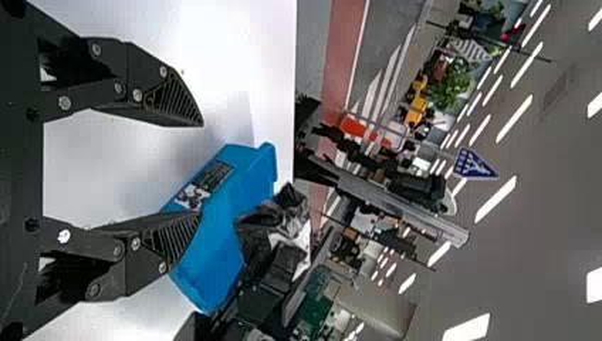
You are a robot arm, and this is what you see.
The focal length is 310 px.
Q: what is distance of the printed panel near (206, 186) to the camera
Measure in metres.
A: The camera is separated from the printed panel near (206, 186) by 0.43 m.
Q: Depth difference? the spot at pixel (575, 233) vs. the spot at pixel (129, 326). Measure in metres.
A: The distance from the camera to the spot at pixel (575, 233) minus the distance to the spot at pixel (129, 326) comes out to 2.47 m.
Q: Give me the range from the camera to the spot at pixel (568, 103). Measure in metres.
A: Measured from the camera, the spot at pixel (568, 103) is 4.38 m away.
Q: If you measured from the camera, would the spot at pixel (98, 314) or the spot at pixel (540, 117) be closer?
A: Between the spot at pixel (98, 314) and the spot at pixel (540, 117), the lens is nearest to the spot at pixel (98, 314).
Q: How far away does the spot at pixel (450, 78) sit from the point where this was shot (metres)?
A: Relative to the camera, the spot at pixel (450, 78) sits at a depth of 10.26 m.
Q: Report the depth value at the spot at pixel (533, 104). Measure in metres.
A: From the viewpoint of this photo, the spot at pixel (533, 104) is 5.69 m away.
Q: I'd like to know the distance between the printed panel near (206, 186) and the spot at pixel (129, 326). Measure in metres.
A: Taking depth into account, the printed panel near (206, 186) and the spot at pixel (129, 326) are 0.27 m apart.
